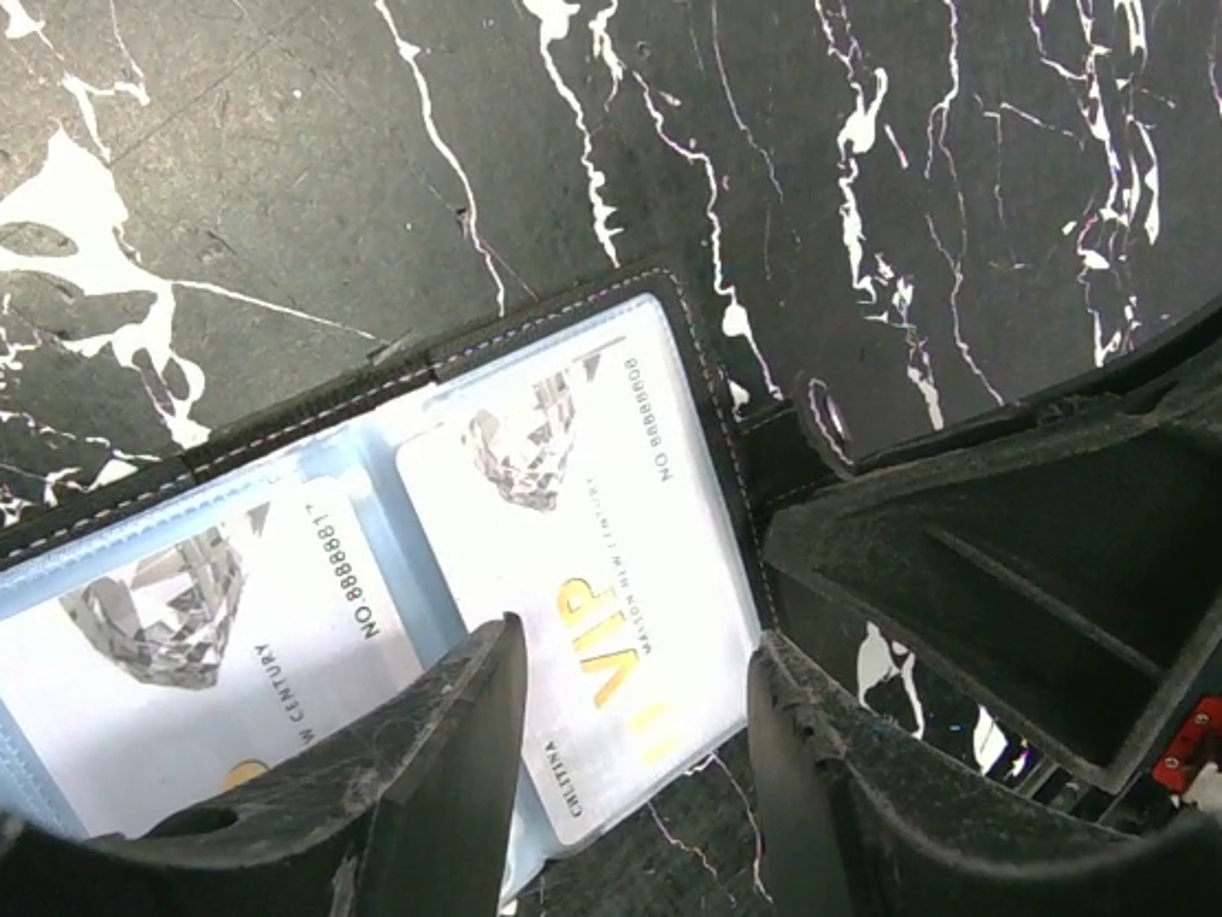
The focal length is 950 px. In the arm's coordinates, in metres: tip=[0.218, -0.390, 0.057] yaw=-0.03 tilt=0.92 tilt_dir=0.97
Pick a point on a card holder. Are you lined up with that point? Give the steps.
Card holder: pixel (502, 473)
Where the gripper would land if lowered vertically: (534, 614)
Error right in the picture ≈ -0.006 m
Error up in the picture ≈ 0.026 m
Picture right, in the arm's axes = (cos(yaw), sin(yaw)) = (cos(-0.03), sin(-0.03)) = (1.000, -0.030)
Picture up, in the arm's axes = (-sin(yaw), cos(yaw)) = (0.030, 1.000)
Move = error right * picture right + error up * picture up = -0.006 * (1.000, -0.030) + 0.026 * (0.030, 1.000) = (-0.005, 0.026) m
Target = tip + move = (0.218, -0.390) + (-0.005, 0.026) = (0.213, -0.364) m
Distance to move = sqrt((-0.005)^2 + 0.026^2) = 0.026 m
Lined up (within 0.02 m)? 0.026 >= 0.02, so no
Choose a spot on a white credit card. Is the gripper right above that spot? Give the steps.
White credit card: pixel (172, 676)
Where the gripper would land if lowered vertically: (534, 614)
Error right in the picture ≈ -0.060 m
Error up in the picture ≈ -0.002 m
Picture right, in the arm's axes = (cos(yaw), sin(yaw)) = (cos(-0.03), sin(-0.03)) = (1.000, -0.030)
Picture up, in the arm's axes = (-sin(yaw), cos(yaw)) = (0.030, 1.000)
Move = error right * picture right + error up * picture up = -0.060 * (1.000, -0.030) + (-0.002) * (0.030, 1.000) = (-0.060, 0.000) m
Target = tip + move = (0.218, -0.390) + (-0.060, 0.000) = (0.158, -0.390) m
Distance to move = sqrt((-0.060)^2 + 0.000^2) = 0.060 m
Lined up (within 0.02 m)? 0.060 >= 0.02, so no
